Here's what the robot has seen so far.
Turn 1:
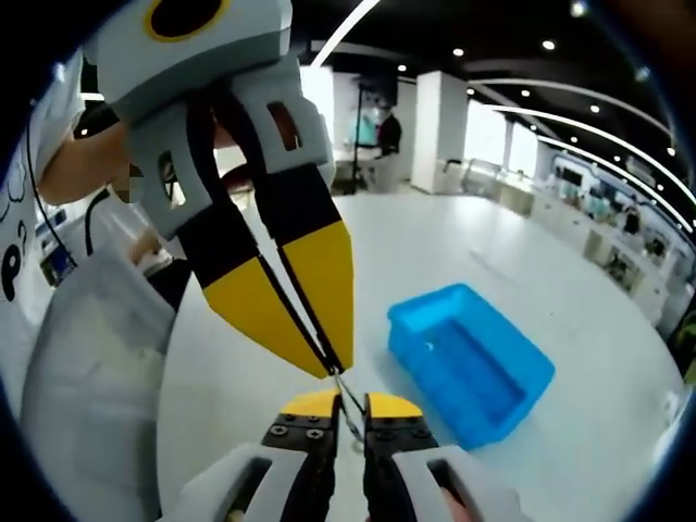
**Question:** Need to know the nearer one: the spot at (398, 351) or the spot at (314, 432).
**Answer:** The spot at (314, 432) is nearer.

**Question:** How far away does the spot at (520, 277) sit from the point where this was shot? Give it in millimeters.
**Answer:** The camera is 400mm from the spot at (520, 277).

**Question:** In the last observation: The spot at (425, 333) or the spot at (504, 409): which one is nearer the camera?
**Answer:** the spot at (504, 409)

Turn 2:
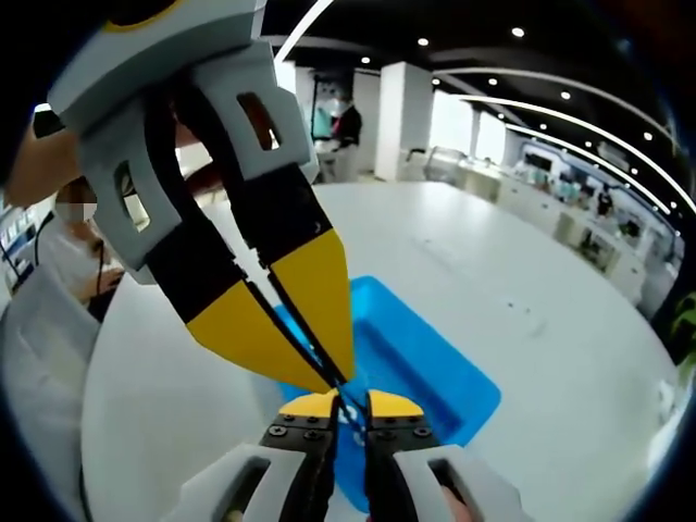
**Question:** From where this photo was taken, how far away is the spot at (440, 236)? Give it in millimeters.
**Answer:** It's about 471mm away.

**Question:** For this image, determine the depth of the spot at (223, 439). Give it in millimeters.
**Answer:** It's 135mm away.

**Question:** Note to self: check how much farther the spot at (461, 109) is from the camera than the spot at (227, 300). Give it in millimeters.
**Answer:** 3069mm farther.

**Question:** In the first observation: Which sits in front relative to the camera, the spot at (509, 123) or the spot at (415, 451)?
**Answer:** The spot at (415, 451), it seems.

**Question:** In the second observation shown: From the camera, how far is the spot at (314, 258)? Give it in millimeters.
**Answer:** The spot at (314, 258) sits about 72mm away.

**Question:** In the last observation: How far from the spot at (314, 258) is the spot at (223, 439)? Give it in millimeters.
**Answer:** It comes to 190mm.

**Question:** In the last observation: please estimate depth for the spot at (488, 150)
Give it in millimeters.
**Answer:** It's 3556mm away.

